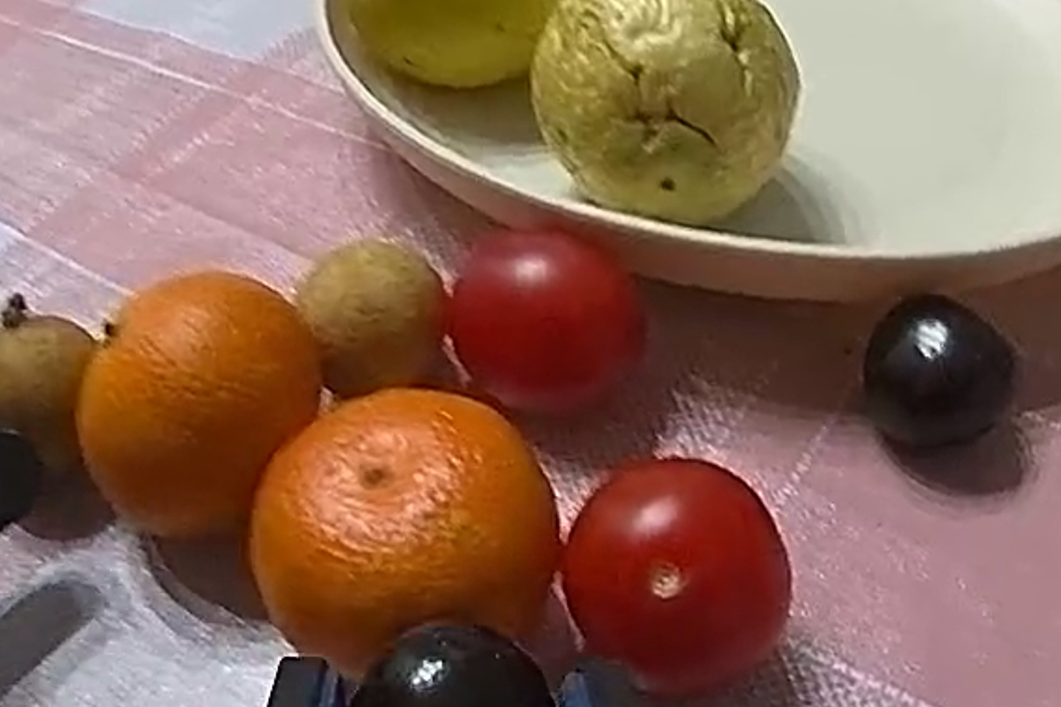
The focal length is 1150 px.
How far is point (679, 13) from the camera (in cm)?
17.3
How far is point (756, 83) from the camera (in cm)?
17.5
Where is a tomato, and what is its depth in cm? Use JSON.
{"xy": [677, 582], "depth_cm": 12.8}
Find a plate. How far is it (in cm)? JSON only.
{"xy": [1000, 94], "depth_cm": 22.6}
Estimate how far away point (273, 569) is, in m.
0.137
